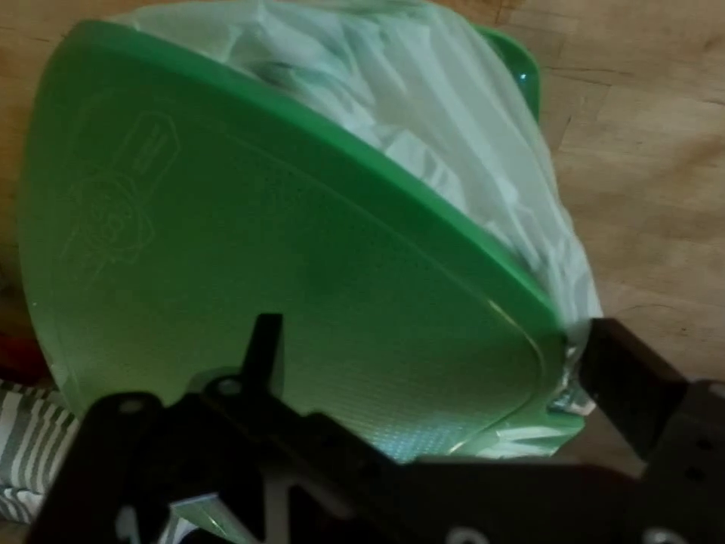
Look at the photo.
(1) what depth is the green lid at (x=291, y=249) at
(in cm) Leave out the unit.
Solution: 15.6
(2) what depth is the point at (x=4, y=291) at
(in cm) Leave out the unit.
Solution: 54.4
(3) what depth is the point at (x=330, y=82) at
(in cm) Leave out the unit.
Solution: 15.4
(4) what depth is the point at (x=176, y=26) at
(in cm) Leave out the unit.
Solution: 15.4
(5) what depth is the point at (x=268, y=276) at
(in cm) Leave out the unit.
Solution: 16.4
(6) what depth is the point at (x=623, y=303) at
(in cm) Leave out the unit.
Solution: 44.1
